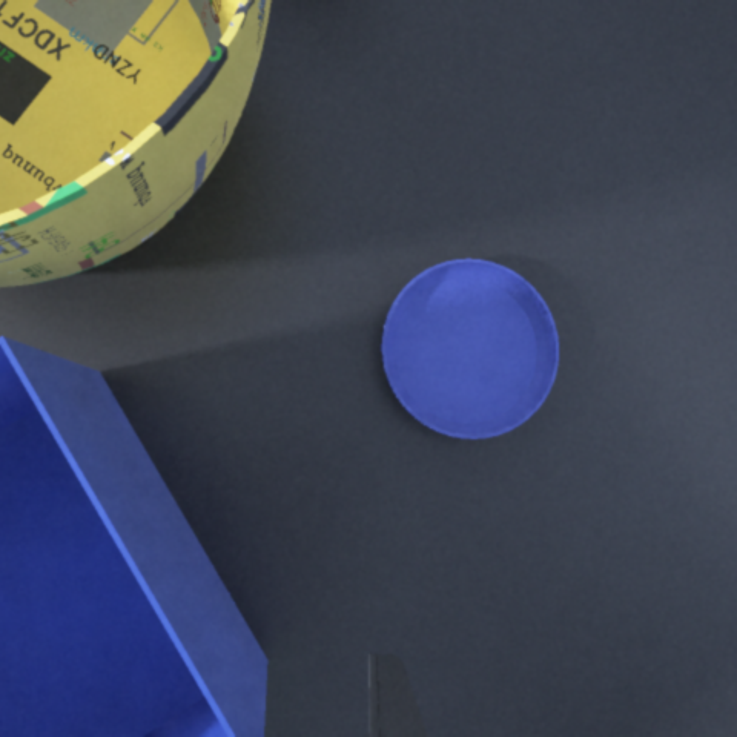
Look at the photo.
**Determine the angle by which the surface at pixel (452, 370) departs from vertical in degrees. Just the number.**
90

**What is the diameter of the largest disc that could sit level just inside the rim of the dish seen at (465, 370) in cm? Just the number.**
7.7

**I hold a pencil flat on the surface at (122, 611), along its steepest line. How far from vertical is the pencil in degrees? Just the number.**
90

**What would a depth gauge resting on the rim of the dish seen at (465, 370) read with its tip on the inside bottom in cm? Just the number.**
0.9

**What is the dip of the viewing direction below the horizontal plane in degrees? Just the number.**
81

